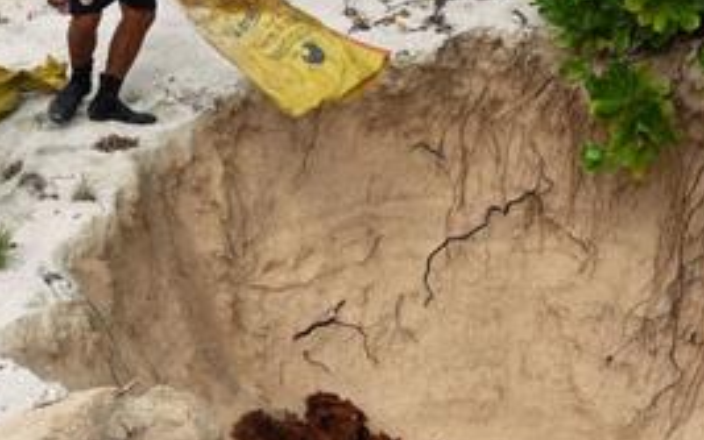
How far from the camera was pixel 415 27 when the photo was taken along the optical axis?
5.94 meters

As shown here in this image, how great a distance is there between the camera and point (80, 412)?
3649mm

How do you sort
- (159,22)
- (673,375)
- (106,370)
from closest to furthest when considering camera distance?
(106,370) < (673,375) < (159,22)

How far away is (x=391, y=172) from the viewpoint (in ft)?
19.4

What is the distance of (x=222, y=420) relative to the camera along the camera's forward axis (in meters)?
5.35

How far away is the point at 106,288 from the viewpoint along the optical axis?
493 centimetres

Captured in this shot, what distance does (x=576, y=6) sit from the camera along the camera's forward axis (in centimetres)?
540

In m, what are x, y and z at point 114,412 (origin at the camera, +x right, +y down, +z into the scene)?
(-0.70, 0.57, 3.78)

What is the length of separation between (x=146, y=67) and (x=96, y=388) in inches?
93.2

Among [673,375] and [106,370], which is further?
[673,375]

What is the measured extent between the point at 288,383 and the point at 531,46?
1812 millimetres

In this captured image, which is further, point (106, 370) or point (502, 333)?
point (502, 333)

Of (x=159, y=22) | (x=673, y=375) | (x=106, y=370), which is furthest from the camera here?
(x=159, y=22)

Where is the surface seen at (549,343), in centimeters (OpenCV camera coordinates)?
(85, 54, 577)

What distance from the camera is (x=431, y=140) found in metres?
5.86

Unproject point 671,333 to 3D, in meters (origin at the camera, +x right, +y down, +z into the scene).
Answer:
(1.31, 0.47, 5.58)

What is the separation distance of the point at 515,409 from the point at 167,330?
62.4 inches

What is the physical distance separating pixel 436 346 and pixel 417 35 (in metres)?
1.40

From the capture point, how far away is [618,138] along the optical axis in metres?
5.17

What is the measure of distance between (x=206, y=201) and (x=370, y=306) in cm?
90

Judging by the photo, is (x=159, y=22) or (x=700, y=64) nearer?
(x=700, y=64)

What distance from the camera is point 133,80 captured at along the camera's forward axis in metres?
6.07

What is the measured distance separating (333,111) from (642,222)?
1400mm
